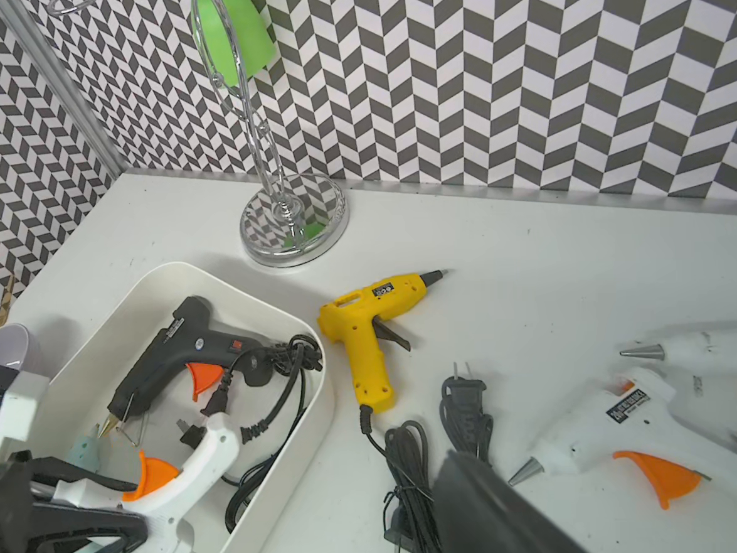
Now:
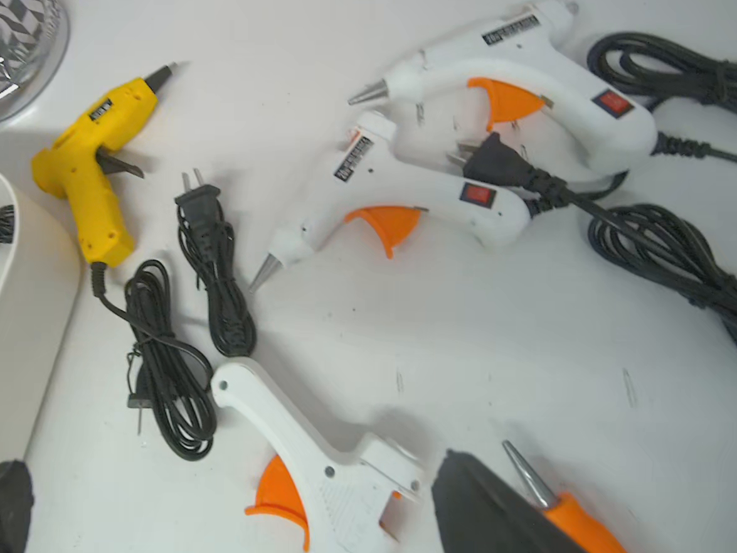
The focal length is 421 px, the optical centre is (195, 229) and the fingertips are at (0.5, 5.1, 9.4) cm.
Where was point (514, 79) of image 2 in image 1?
out of view
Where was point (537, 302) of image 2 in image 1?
out of view
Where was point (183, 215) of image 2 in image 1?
[448, 394]
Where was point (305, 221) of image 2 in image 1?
[574, 443]
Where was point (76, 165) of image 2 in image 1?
[357, 325]
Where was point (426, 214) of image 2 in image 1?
[707, 482]
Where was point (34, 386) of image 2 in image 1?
[286, 485]
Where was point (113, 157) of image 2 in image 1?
[385, 326]
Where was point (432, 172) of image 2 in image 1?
[718, 447]
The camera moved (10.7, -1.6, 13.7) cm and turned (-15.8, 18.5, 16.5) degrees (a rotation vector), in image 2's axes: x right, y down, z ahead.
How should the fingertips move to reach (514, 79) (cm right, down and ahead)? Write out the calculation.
In image 1: out of view, so can't triangulate
Estimated depth: about 24.5 cm
Right of the camera: about 18.5 cm
Down from the camera: about -8.2 cm
From the fingertips = (right, down, depth) - fingertips = (18.5, -8.2, 24.5) - (0.5, 5.1, 9.4) = (18.0, -13.3, 15.1) cm
Between the fingers? no
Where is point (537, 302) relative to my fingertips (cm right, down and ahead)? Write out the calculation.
In image 1: out of view, so can't triangulate
Estimated depth: about 21.5 cm
Right of the camera: about 17.5 cm
Down from the camera: about 3.4 cm
From the fingertips = (right, down, depth) - fingertips = (17.5, 3.4, 21.5) - (0.5, 5.1, 9.4) = (17.0, -1.7, 12.1) cm
Between the fingers? no
